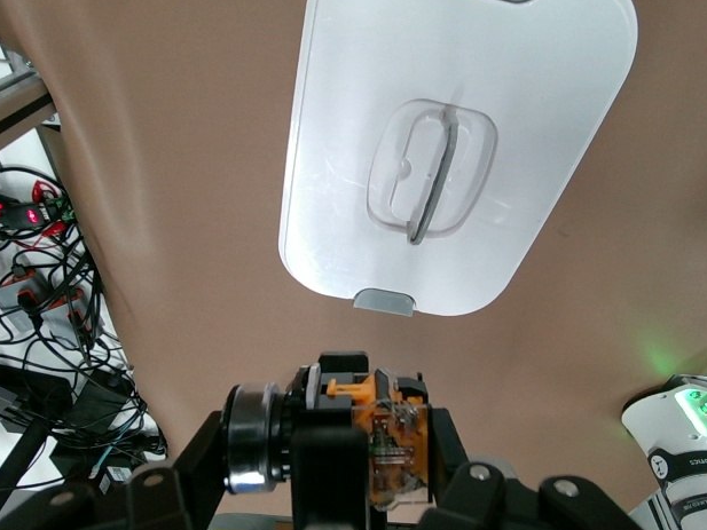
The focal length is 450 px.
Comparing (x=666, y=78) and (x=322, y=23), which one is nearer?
(x=322, y=23)

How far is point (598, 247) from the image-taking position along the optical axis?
0.597m

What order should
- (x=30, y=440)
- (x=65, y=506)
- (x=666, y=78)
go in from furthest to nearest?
(x=30, y=440), (x=666, y=78), (x=65, y=506)

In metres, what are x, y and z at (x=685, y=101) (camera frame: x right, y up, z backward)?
(0.360, 0.178, -0.472)

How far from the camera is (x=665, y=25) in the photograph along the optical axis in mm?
428

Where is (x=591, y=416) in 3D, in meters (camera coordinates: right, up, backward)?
(0.466, -0.296, -0.855)

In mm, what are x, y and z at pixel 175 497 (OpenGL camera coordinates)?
(-42, -55, -104)

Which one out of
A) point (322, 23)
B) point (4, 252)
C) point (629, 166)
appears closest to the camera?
point (322, 23)

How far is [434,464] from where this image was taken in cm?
13.4

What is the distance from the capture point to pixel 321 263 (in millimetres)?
437

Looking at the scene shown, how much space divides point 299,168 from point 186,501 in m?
0.298

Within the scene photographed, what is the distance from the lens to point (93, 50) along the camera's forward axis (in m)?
0.466

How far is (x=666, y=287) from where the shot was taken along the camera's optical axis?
0.639 meters

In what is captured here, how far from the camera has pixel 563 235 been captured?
1.923 ft

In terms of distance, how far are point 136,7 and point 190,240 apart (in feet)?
0.952

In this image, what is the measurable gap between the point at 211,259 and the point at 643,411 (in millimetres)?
787

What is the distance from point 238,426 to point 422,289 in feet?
1.101

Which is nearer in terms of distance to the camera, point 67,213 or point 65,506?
point 65,506

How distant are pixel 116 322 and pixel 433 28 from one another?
0.685 meters

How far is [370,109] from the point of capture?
0.338 m

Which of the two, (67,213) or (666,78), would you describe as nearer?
(666,78)

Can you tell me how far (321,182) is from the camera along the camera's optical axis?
0.381 metres

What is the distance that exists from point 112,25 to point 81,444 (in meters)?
0.893
